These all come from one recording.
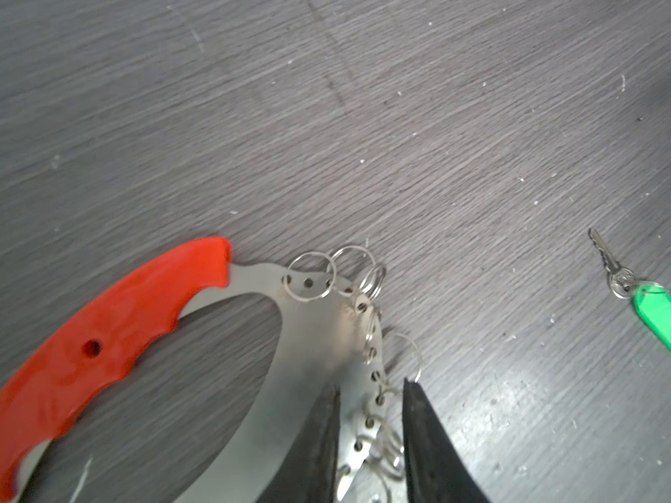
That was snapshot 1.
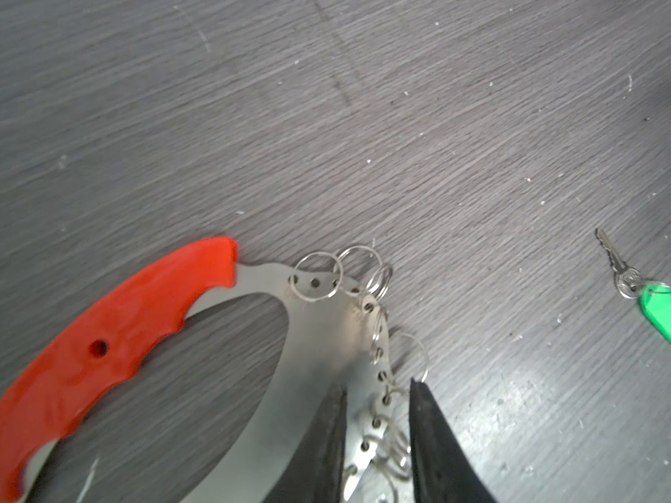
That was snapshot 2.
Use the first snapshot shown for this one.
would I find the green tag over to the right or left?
Right

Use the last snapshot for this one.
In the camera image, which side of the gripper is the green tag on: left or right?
Right

